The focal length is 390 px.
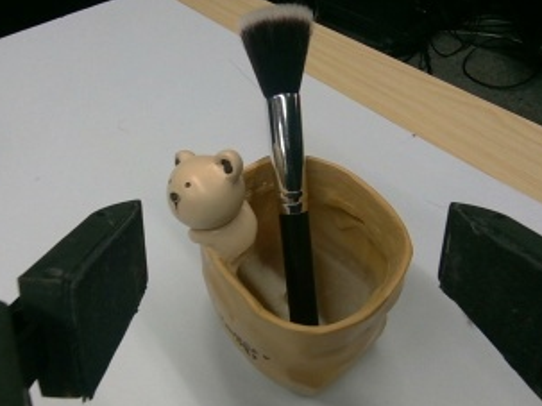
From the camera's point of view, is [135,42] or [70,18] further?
[70,18]

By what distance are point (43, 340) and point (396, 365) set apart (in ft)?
0.518

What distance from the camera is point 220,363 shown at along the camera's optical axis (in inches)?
7.24

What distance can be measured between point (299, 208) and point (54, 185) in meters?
0.203

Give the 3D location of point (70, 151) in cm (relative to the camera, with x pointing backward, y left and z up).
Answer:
(-29.0, 15.3, 4.0)

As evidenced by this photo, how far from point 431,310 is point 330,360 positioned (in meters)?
0.082

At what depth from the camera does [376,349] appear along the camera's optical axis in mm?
184

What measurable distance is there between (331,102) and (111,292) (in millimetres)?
268

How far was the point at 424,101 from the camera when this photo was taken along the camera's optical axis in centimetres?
33.8

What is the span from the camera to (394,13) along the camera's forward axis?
1.500 m

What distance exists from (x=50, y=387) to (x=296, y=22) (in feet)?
0.420

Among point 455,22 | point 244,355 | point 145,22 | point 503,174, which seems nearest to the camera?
point 244,355

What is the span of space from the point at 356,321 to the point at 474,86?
1.526 m

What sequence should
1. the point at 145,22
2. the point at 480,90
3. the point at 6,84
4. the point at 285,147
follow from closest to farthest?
the point at 285,147
the point at 6,84
the point at 145,22
the point at 480,90

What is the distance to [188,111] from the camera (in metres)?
0.314

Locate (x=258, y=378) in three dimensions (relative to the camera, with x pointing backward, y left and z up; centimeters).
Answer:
(-17.9, 0.6, -8.1)

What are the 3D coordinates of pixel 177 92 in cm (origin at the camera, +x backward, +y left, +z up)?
(-33.3, 8.1, 9.6)

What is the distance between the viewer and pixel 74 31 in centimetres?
41.8

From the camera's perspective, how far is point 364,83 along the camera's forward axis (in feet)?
1.179

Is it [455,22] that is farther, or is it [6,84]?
[455,22]

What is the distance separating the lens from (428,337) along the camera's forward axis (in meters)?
0.186

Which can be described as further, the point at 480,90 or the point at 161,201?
the point at 480,90

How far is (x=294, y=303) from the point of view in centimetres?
15.9
